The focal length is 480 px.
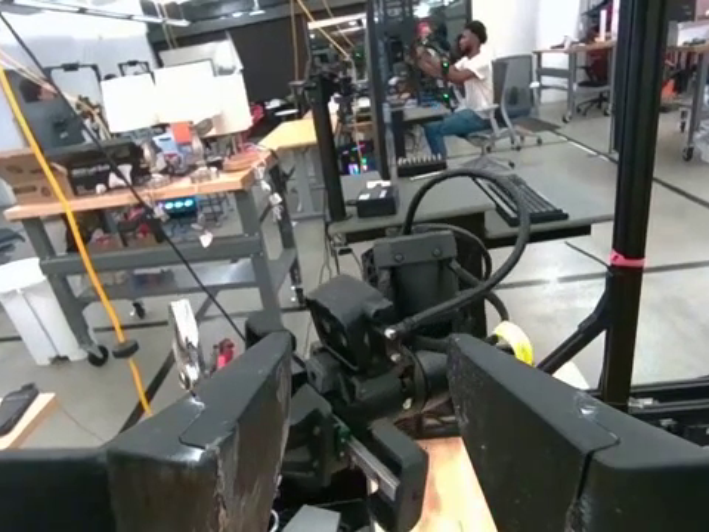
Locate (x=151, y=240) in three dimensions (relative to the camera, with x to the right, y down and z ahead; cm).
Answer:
(-115.6, -14.6, 266.6)

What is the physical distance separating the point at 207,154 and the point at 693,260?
125.70 inches

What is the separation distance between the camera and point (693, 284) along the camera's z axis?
2993 mm

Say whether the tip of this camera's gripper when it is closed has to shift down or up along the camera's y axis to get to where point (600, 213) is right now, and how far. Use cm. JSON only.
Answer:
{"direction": "up", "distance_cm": 17.1}

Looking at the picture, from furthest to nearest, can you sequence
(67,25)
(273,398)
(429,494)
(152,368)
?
(67,25), (152,368), (429,494), (273,398)

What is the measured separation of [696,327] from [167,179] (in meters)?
2.905

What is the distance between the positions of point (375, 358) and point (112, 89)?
2.265 metres

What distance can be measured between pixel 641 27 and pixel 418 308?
547 millimetres

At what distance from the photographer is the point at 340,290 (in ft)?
1.093

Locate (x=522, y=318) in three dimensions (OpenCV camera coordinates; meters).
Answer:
(0.982, 0.310, 2.855)

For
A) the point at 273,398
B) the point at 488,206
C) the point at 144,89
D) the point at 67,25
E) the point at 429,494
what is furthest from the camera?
the point at 67,25

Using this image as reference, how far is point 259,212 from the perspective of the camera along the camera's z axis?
2.503 meters

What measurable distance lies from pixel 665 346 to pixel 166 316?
307.3 centimetres

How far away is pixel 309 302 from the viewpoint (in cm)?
33.3

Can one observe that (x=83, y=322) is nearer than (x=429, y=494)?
No

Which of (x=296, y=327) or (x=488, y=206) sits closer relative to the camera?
(x=488, y=206)

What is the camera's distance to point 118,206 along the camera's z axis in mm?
2405

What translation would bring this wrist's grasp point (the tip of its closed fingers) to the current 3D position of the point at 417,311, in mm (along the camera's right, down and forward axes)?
(42, 14, 261)

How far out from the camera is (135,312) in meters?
3.440

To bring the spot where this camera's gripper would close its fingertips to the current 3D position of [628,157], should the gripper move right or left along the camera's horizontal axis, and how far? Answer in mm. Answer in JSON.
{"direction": "right", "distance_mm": 393}

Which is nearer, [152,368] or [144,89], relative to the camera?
[144,89]

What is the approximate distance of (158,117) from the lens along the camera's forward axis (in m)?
2.144

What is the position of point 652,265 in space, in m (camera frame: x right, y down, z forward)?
(1.995, -0.004, 3.279)

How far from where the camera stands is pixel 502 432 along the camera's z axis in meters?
0.081

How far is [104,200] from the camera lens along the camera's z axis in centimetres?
236.5

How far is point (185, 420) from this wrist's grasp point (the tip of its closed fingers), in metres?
0.054

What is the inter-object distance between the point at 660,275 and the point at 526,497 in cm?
363.3
